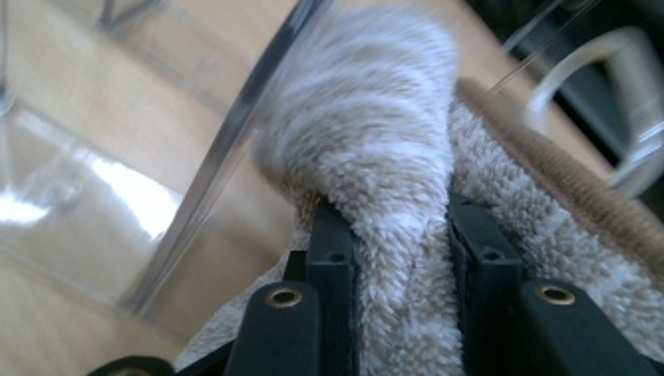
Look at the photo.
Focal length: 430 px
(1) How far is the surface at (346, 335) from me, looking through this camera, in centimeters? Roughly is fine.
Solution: Somewhere near 7 centimeters.
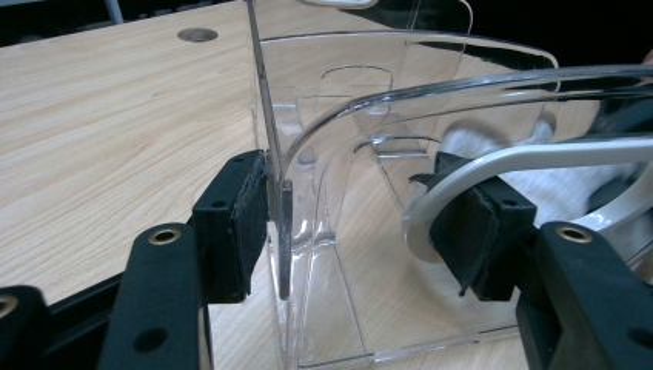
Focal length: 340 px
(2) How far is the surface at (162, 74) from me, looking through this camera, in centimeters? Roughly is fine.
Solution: Somewhere near 34 centimeters.
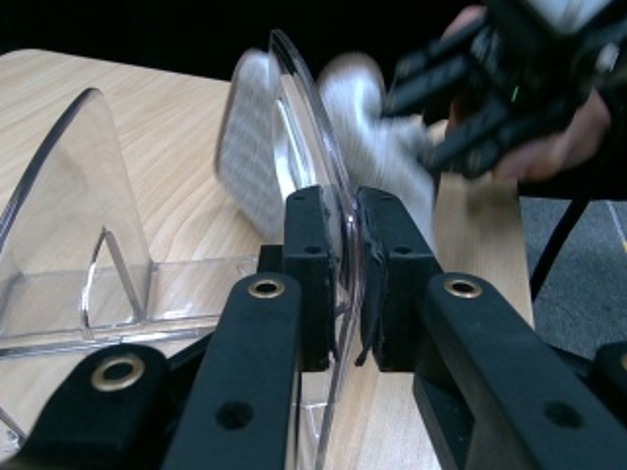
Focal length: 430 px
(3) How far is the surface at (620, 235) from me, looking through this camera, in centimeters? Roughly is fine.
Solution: Somewhere near 144 centimeters.
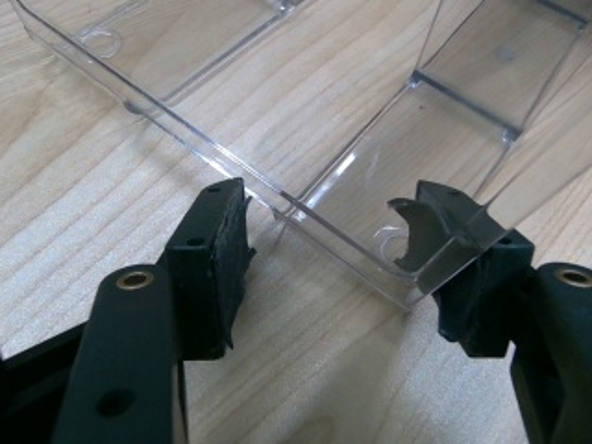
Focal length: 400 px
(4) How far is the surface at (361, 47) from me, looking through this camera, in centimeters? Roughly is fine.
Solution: Somewhere near 15 centimeters.
